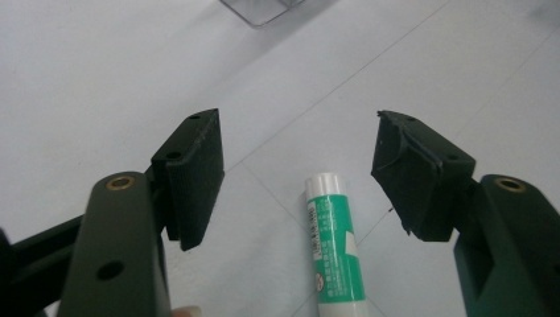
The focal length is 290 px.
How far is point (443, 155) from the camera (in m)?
0.080
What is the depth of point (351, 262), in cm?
15.3
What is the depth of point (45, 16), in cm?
24.2
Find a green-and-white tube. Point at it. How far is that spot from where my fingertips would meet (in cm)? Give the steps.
Where the fingertips would meet: at (292, 146), depth: about 10.8 cm
Green-and-white tube: at (341, 296), depth: about 14.5 cm
Ahead = object depth - fingertip depth = 14.5 - 10.8 = 3.7 cm
Right of the fingertips: about 2.6 cm
Down from the fingertips: about 7.5 cm
Total distance = sqrt(ahead^2 + right^2 + down^2) = sqrt(3.7^2 + 2.6^2 + 7.5^2) = 8.8 cm
